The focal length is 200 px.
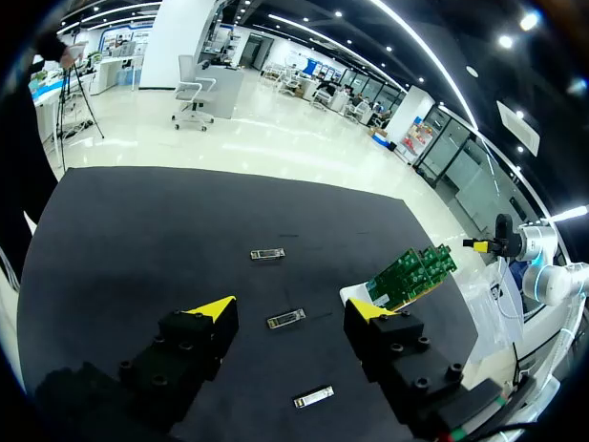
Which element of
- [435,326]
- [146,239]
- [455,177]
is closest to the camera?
[146,239]

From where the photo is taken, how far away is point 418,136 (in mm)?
4788

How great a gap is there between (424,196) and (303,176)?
326.6 centimetres

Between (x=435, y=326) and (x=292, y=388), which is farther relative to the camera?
(x=435, y=326)

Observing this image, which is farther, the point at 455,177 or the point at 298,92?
the point at 298,92

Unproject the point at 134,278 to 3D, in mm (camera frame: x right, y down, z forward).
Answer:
(-225, 78, 207)

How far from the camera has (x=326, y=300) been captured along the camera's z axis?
0.321 meters

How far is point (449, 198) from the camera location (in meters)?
4.320

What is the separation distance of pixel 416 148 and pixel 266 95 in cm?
447.1

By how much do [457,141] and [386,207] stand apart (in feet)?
19.433

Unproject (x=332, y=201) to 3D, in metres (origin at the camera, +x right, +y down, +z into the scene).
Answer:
(0.104, -0.052, 0.540)

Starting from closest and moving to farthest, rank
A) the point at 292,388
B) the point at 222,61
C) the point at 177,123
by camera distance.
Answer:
the point at 292,388 < the point at 177,123 < the point at 222,61

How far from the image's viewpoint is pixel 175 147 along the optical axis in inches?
65.70

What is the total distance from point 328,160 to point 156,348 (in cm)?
300.2

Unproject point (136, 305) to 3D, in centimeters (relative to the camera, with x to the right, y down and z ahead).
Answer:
(-20.8, 11.0, 18.6)

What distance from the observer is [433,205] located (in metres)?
3.769

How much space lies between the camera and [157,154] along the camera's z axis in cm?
150.6

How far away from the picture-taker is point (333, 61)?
15.248 feet

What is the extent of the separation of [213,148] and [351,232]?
190.9cm

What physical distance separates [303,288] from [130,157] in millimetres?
1958

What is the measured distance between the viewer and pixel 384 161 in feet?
13.783

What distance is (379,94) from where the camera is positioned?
519.2cm
